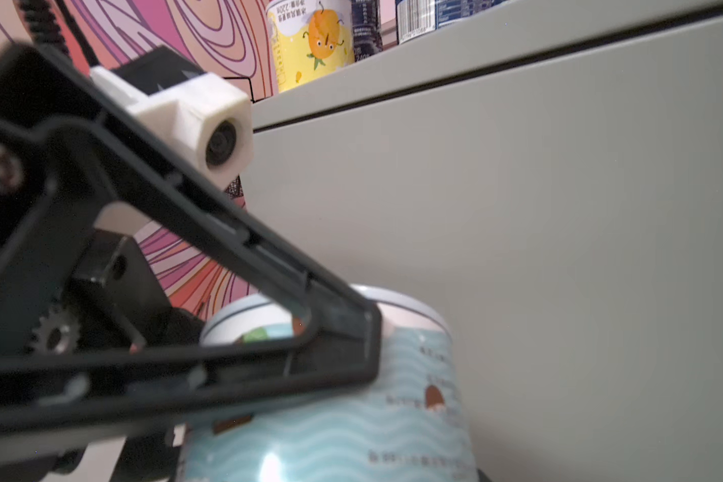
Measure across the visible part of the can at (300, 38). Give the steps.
True span ≈ 7.0 cm
Endpoints: (270, 43), (351, 32)
Apparent span = sqrt((351 - 270)^2 + (43 - 32)^2) = 82 px
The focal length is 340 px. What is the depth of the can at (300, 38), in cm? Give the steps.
Distance = focal length * true span / apparent span = 340 * 7.0 / 82 = 29.0 cm
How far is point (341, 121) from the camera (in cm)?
24.2
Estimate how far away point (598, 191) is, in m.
0.14
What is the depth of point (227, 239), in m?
0.07
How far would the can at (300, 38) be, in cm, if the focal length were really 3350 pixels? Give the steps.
Distance = focal length * true span / apparent span = 3350 * 7.0 / 82 = 286.0 cm
